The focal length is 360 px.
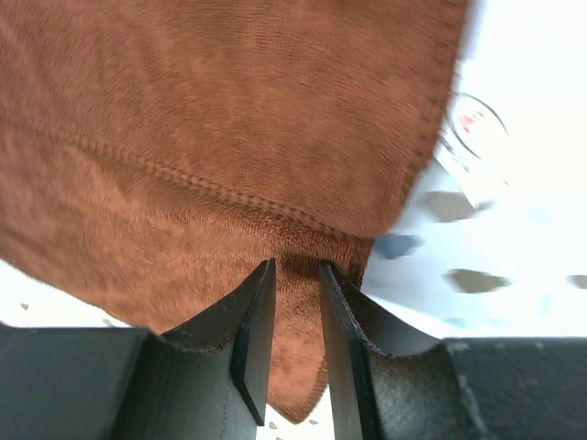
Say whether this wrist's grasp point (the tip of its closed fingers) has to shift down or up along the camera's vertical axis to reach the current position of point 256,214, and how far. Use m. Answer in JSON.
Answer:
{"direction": "up", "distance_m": 0.022}

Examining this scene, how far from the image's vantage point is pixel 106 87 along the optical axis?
14.1 centimetres

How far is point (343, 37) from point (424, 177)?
0.163 feet

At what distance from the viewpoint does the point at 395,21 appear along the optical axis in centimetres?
9.3

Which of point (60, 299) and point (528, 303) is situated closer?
point (528, 303)

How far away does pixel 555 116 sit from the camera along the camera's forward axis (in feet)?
0.313

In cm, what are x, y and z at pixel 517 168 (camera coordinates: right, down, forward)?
(6.4, -1.7, 10.5)

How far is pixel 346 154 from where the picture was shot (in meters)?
0.118

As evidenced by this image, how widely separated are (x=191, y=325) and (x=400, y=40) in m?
0.089

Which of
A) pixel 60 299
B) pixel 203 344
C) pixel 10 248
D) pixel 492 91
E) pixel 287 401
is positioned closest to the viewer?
pixel 203 344

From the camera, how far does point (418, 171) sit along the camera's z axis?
11.3 centimetres

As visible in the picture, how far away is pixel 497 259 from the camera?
122 mm

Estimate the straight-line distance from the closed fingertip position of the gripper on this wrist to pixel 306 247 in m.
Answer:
0.012

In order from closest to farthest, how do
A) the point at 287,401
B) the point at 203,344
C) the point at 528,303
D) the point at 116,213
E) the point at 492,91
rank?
the point at 203,344, the point at 492,91, the point at 528,303, the point at 116,213, the point at 287,401

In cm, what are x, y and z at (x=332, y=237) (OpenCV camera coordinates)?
(1.2, 0.5, 13.6)

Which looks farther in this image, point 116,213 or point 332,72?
point 116,213

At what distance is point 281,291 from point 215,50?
10.0cm

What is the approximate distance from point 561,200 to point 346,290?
69mm

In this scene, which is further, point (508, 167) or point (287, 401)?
point (287, 401)

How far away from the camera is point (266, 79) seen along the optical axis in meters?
0.115

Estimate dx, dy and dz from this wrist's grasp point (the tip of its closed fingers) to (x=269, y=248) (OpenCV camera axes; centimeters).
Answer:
(-1.2, -0.8, 0.1)

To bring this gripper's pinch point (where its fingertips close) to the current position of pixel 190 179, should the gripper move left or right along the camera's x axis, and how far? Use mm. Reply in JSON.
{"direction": "left", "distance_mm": 44}

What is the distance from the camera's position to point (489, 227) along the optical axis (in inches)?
4.63

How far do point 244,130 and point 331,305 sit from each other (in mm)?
68

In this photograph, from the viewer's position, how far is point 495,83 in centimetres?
9.7

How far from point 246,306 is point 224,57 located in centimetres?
8.0

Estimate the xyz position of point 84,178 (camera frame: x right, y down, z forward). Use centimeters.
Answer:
(-10.6, -2.3, 17.5)
